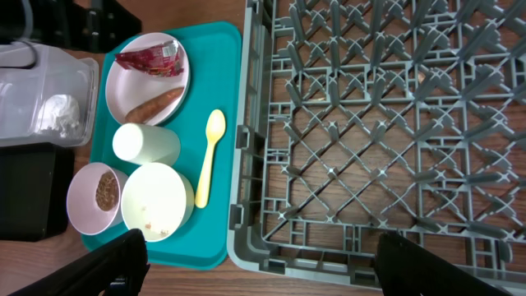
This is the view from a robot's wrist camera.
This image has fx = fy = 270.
[request] How far off is the cup at pixel x=146, y=144 from the hand's fingertips in mm? A rough figure will do.
[reply] roughly 342 mm
[request] Estimate how much forward motion is left before the fingertips come level with the yellow spoon at pixel x=216, y=126. (Unit: mm) A rough figure will do.
[reply] 339 mm ahead.
[request] The grey dish rack at pixel x=409, y=61 — how much sideways and how much up or down to line up in mm? A rough figure will do.
[reply] 200 mm right and 28 mm up, roughly.
[request] Estimate the left/right move needed to align the gripper with the yellow spoon at pixel x=216, y=126. (Unit: mm) A rough figure will do.
[reply] I'd say 74 mm left.
[request] How far must I push the gripper forward so the fingertips line up with the grey dish rack at pixel x=409, y=61 in mm? A rough figure will do.
[reply] Around 304 mm forward.
